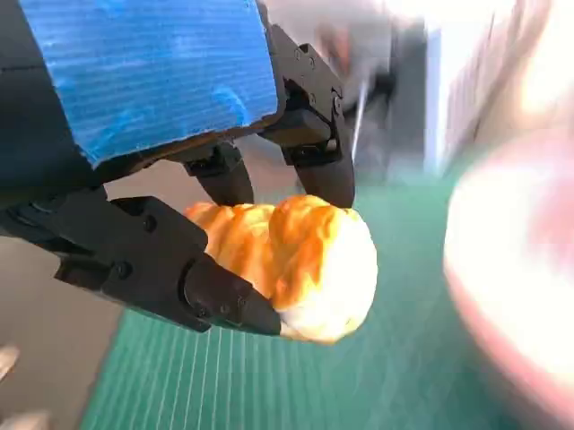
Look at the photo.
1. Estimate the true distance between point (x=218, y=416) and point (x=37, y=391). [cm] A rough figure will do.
Somewhere around 16 cm.
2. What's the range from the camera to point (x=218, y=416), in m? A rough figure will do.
I'd say 0.23 m.
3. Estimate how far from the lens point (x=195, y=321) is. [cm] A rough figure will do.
That's 9 cm.
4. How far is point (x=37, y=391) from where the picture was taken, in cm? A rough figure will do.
Close to 28 cm.
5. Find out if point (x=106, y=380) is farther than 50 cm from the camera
No
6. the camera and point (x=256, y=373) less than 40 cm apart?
Yes
